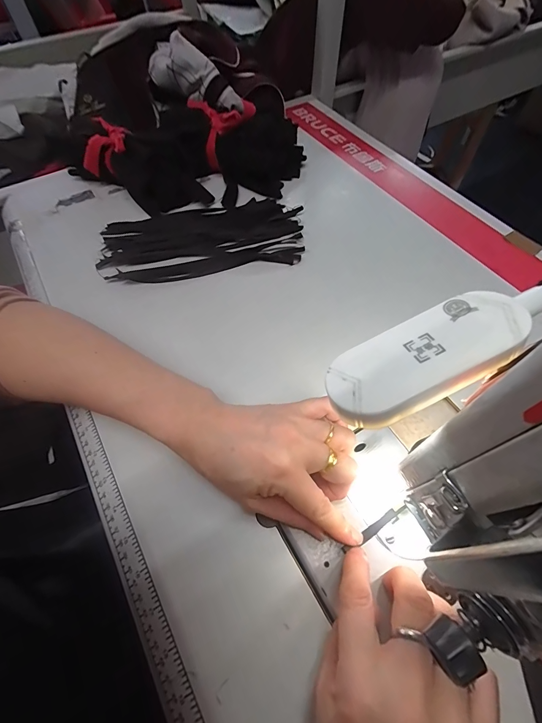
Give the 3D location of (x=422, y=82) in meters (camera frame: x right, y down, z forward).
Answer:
(0.278, -0.513, 0.613)

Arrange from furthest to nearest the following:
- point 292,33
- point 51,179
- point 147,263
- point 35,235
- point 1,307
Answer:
point 292,33
point 51,179
point 35,235
point 147,263
point 1,307

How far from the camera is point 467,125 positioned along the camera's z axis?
3.963 feet

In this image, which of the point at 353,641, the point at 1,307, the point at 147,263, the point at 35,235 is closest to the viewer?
the point at 353,641

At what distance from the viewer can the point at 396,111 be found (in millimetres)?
626

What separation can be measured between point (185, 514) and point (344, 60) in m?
0.722

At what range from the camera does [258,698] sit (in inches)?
7.78

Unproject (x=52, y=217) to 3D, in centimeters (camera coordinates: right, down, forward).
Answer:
(-28.3, -18.6, 43.1)

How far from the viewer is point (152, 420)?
23.3 centimetres

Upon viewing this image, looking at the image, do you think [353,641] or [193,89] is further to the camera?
[193,89]

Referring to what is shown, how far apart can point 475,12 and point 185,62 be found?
63.8 cm

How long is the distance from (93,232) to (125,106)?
29.5 cm

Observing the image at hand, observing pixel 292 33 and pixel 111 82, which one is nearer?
pixel 111 82

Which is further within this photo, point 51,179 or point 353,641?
point 51,179

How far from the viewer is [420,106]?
648 millimetres

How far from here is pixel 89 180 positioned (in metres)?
0.457

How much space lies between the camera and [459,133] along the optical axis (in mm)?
1223

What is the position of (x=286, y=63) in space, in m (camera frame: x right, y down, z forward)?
(0.027, -0.509, 0.570)

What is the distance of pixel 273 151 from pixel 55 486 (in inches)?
22.85

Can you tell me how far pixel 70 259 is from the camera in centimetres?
38.4

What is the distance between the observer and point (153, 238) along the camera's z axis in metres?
0.380

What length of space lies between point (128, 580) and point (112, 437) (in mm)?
108

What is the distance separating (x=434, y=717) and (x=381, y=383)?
0.528ft
